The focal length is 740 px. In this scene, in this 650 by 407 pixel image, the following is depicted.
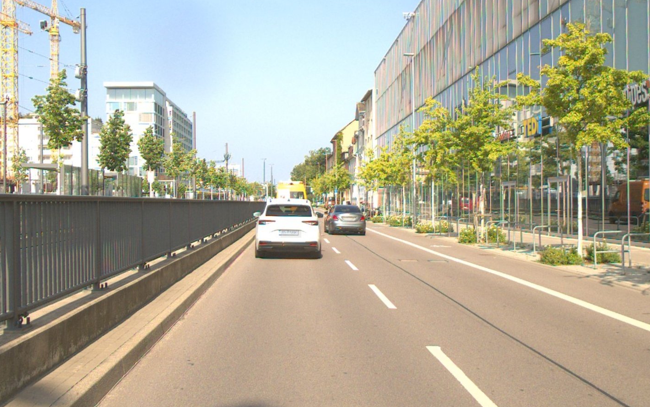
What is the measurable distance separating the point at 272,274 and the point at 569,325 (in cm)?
742

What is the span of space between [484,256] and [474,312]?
1228 cm

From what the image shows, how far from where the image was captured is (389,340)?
8490mm

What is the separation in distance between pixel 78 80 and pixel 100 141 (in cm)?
575

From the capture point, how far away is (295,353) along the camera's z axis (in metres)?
7.66

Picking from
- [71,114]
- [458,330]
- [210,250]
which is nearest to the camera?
[458,330]

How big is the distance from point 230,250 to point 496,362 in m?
13.9

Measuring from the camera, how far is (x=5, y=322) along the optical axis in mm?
5419

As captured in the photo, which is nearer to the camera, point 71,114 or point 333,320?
point 333,320

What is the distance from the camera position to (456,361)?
7407 mm

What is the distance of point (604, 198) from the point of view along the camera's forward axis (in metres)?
27.1

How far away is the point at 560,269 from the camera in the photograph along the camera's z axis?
719 inches

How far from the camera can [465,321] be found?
997cm

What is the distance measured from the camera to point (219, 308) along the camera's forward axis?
10.7 metres

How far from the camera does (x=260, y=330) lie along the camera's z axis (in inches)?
355

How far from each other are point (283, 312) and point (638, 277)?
8984 millimetres

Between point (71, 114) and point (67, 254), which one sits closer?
point (67, 254)

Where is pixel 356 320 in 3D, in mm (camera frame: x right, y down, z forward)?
(413, 1438, 9680)

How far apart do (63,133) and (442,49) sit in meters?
32.4

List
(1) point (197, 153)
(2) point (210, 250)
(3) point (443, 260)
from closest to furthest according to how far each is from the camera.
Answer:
1. (2) point (210, 250)
2. (3) point (443, 260)
3. (1) point (197, 153)

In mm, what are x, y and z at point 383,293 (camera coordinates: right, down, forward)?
(1010, 1470, 12774)

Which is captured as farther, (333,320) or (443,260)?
(443,260)

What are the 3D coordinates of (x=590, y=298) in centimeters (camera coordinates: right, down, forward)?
(444, 152, 1258)
